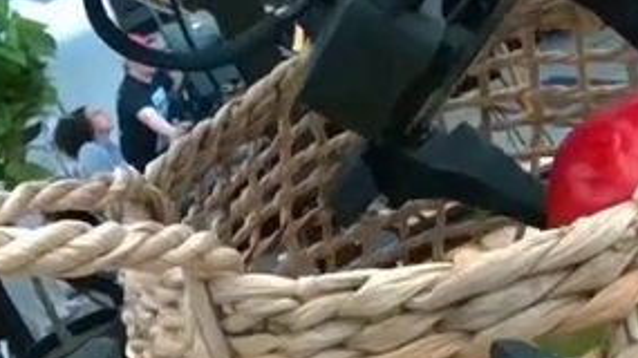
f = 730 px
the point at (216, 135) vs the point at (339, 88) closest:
point at (339, 88)
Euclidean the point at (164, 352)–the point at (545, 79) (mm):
270
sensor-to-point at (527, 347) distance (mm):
103
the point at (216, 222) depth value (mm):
351
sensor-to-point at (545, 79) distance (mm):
394
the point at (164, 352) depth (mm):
199
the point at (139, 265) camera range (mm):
139
